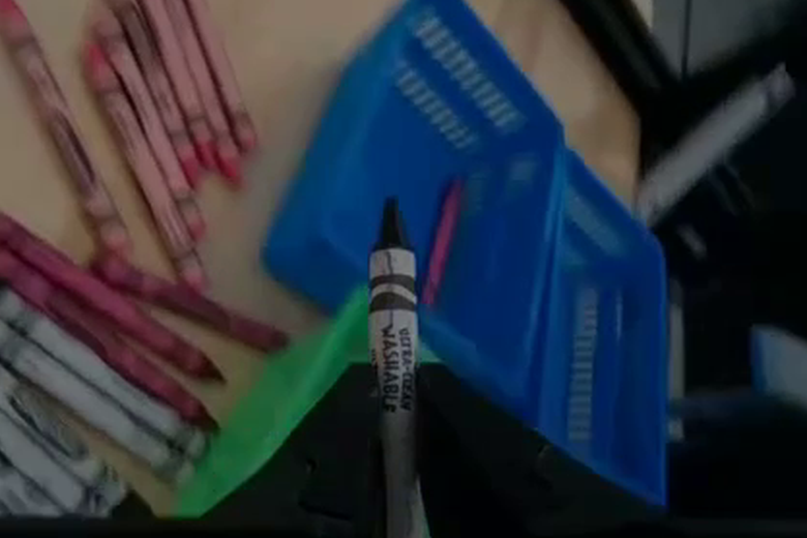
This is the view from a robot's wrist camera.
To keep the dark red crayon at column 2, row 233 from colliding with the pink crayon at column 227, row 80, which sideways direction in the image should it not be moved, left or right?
right
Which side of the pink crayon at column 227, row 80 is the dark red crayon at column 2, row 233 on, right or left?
left
